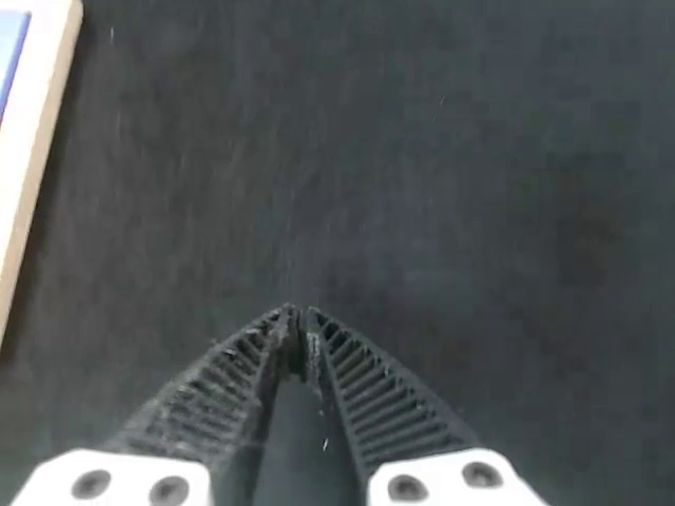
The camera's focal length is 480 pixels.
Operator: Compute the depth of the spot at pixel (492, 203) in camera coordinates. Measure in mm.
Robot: 153
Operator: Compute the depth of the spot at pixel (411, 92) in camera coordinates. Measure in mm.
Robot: 156
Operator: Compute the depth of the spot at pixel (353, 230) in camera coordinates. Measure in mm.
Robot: 148
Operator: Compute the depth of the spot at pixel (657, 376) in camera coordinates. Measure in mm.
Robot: 148
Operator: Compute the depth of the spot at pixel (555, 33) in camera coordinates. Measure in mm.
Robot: 165
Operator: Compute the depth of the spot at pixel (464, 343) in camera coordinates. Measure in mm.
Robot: 146
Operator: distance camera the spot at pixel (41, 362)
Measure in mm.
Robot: 135
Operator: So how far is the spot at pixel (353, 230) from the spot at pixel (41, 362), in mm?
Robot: 97
